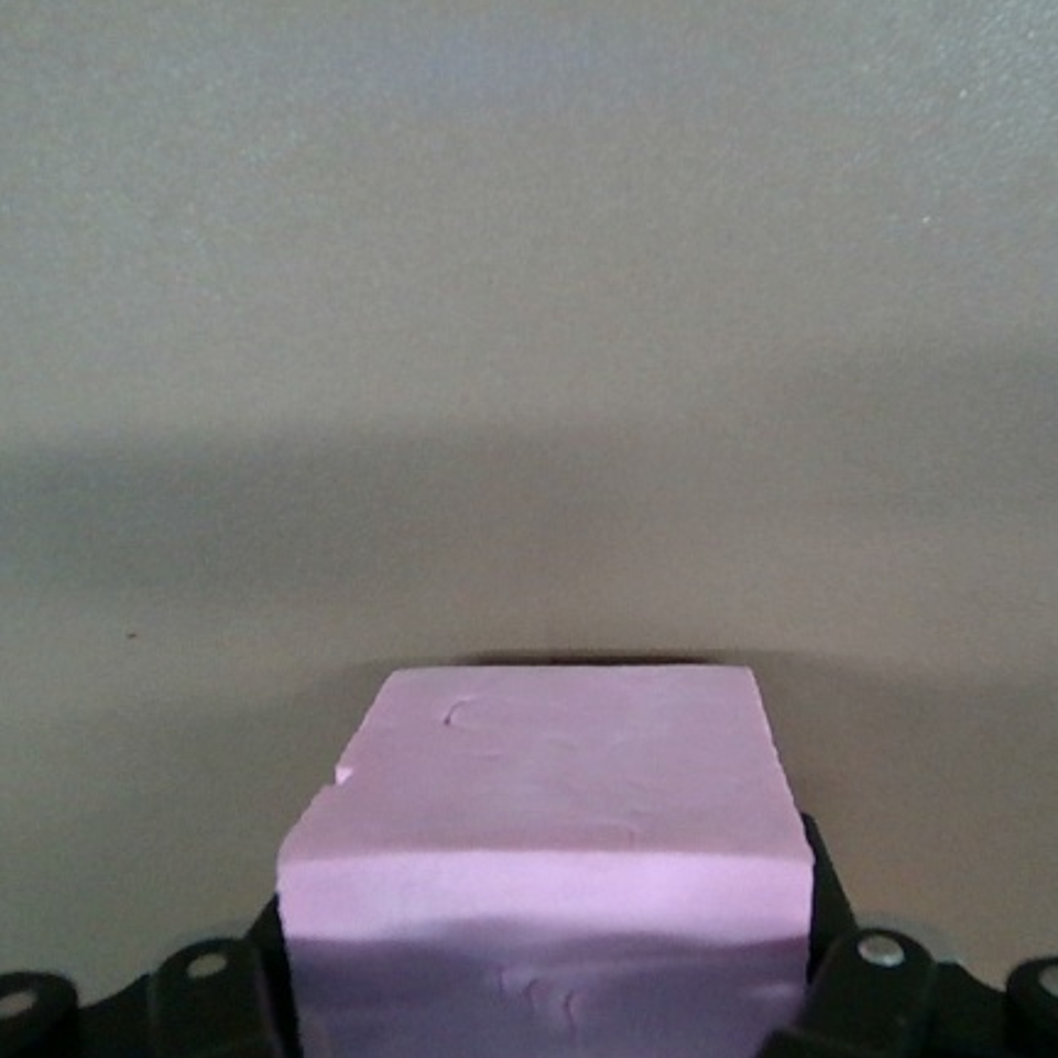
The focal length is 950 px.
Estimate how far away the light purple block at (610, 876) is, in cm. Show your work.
Real size ≈ 6.2 cm
Edge pixels: (280, 876), (811, 876)
Apparent size = 811 − 280 = 531 px
Distance from the camera = focal length × real size ÷ apparent size = 950 × 6.2 ÷ 531 = 11.1 cm
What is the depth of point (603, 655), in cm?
17.9
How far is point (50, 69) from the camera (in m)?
0.16
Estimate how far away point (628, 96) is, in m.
0.16
